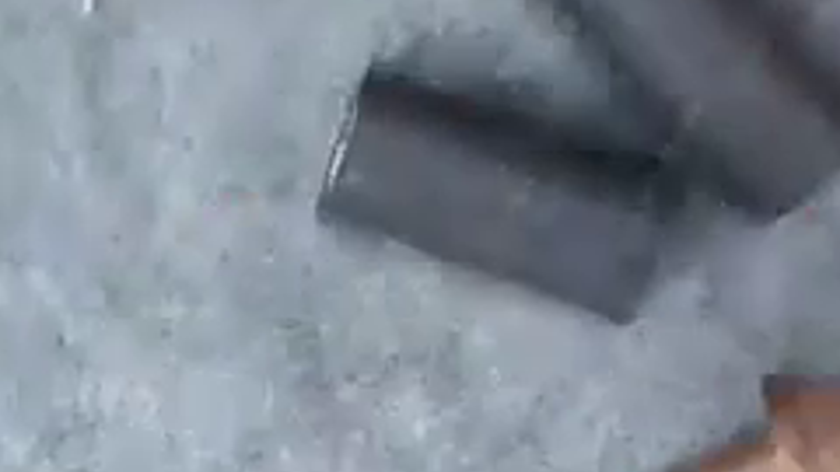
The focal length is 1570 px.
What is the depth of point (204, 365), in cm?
17.6
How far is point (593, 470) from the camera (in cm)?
18.2
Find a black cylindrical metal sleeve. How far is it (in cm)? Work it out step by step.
Position in the image: (449, 176)
Endpoints: (342, 138), (659, 248)
Apparent span = √((659 - 342)² + (248 - 138)²) = 336 px
Physical span ≈ 3.3 cm
Depth = focal length · physical span / apparent span = 1570 · 3.3 / 336 = 15.4 cm
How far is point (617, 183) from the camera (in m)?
0.157
